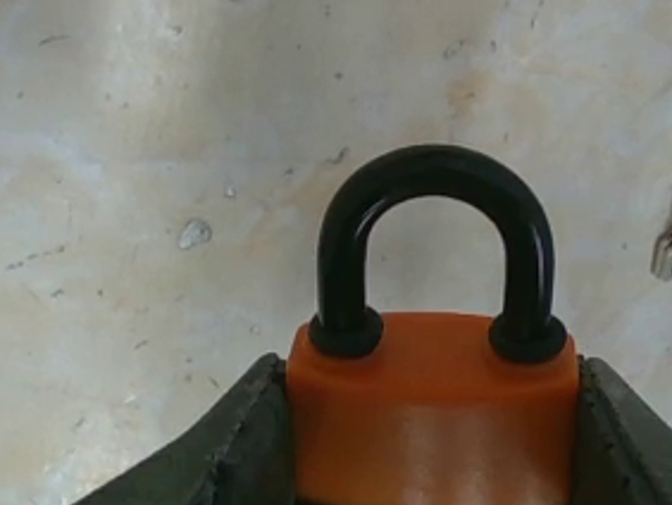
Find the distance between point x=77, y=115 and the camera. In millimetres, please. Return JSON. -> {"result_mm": 215}
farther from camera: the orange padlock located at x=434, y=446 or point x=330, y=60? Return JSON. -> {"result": "point x=330, y=60"}
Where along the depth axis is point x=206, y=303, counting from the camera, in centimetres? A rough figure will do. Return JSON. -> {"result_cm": 26}
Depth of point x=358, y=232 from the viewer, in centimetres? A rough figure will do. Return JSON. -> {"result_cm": 12}
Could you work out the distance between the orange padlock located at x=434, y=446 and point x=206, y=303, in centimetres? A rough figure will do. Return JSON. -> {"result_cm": 14}
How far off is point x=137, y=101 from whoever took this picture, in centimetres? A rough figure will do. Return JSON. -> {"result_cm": 22}
